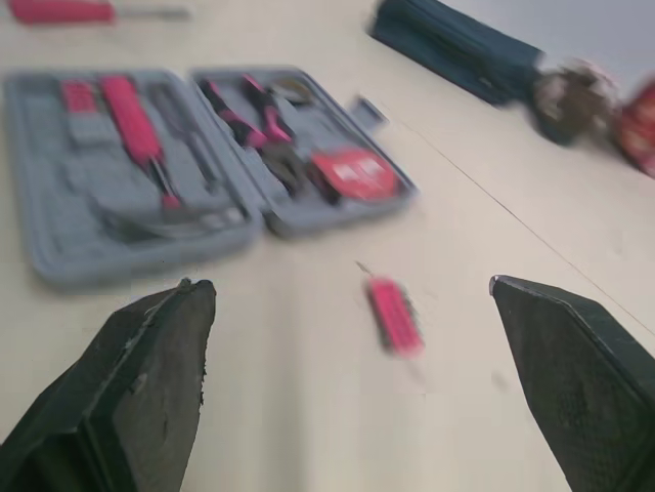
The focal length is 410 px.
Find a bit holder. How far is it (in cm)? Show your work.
Position in the image: (394, 312)
Edge pixels: (372, 313), (409, 301)
Size in the image = √((409 - 372)² + (313 - 301)²) = 39 px
Real size ≈ 2.5 cm
Depth = focal length · real size / size in the image = 410 · 2.5 / 39 = 26.3 cm
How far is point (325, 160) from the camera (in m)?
0.31
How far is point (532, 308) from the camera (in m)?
0.08
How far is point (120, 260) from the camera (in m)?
0.21
